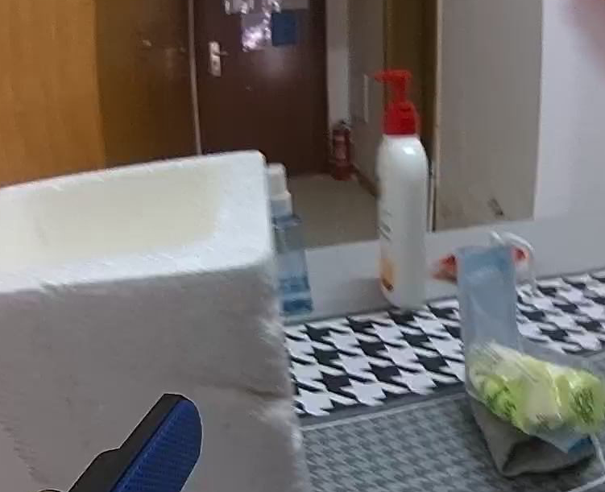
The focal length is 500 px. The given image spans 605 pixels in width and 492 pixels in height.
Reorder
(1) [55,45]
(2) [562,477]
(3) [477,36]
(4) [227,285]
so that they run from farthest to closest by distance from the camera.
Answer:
(3) [477,36]
(1) [55,45]
(2) [562,477]
(4) [227,285]

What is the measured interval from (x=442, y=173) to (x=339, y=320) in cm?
186.1

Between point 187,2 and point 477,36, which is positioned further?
point 187,2

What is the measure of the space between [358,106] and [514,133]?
215.4 cm

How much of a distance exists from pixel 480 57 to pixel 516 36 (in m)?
0.270

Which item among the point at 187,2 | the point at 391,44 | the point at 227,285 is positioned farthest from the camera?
the point at 187,2

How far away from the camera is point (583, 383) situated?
8.10 inches

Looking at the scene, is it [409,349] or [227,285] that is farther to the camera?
[409,349]

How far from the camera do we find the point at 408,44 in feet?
8.667

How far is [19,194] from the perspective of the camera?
0.886 ft

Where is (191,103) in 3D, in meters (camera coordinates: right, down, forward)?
(-0.857, -1.045, 3.539)

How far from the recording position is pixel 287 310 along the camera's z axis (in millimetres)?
434

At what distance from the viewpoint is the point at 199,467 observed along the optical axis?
0.159m

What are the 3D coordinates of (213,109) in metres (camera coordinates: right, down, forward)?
(-0.716, -1.044, 3.731)

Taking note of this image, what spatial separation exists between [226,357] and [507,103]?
160.2 cm

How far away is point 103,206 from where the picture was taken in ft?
0.922

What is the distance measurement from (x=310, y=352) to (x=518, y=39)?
55.26 inches

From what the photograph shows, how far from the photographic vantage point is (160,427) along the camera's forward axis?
3.84 inches

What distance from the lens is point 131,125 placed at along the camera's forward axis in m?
1.659

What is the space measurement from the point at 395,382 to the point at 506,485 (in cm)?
11.5

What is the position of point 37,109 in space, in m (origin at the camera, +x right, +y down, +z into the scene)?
(-0.779, -0.379, 1.244)

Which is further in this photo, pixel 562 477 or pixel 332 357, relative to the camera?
pixel 332 357

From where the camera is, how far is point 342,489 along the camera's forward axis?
24.7 centimetres
